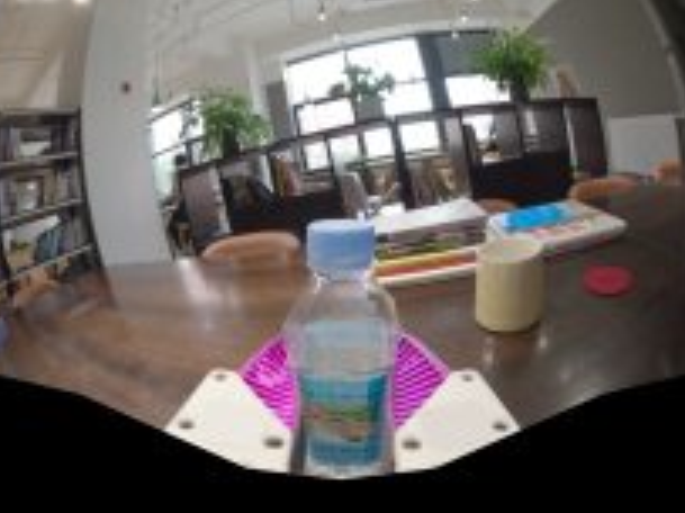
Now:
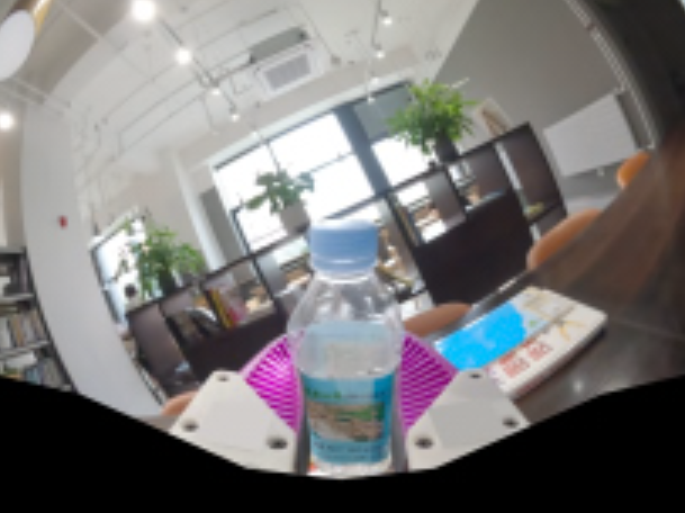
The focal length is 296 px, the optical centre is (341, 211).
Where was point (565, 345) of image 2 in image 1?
[592, 229]
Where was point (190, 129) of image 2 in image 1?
[270, 23]
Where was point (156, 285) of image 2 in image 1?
[218, 148]
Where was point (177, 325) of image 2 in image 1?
[230, 187]
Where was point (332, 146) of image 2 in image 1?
[407, 69]
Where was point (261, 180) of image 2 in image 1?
[345, 72]
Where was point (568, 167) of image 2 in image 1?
[620, 162]
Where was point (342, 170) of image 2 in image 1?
[412, 93]
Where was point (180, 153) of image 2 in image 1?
[255, 43]
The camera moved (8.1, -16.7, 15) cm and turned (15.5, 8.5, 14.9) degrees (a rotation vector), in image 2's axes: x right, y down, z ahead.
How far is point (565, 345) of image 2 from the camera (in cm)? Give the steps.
Match in image 1: (592, 229)
Lens distortion: too large to triangulate
Depth by eye: about 30.2 cm
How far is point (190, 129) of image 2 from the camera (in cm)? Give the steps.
Match in image 1: (270, 23)
Lens distortion: too large to triangulate
Depth by eye: about 519.6 cm
